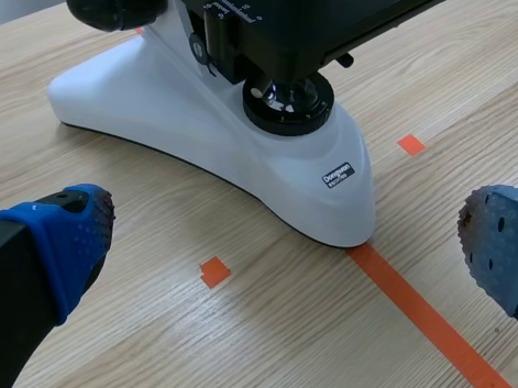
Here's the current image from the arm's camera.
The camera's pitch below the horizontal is 55 degrees.
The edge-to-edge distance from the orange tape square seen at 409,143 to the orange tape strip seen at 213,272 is 7.7 inches.
